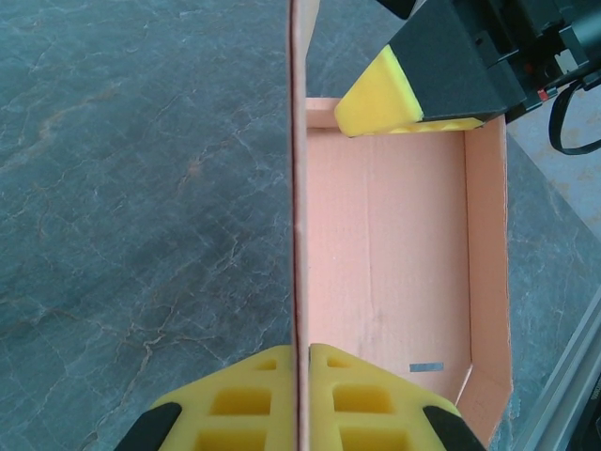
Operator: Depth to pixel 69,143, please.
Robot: Close to 28.5 cm.
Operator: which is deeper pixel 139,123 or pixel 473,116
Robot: Looks like pixel 139,123.
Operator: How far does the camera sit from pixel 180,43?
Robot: Around 38.9 cm.
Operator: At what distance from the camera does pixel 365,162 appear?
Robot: That's 20.9 cm.
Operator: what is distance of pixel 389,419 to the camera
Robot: Depth: 5.9 cm.
